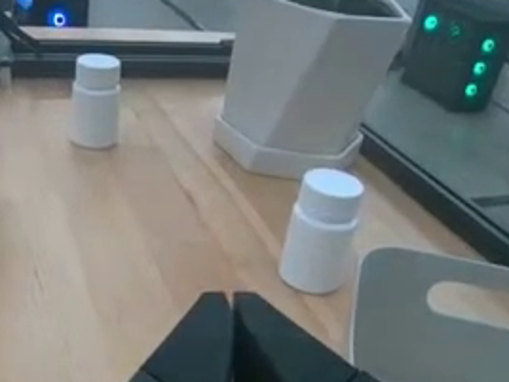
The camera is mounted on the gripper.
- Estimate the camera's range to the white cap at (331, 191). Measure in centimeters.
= 36.1
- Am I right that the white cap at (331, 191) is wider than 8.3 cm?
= no
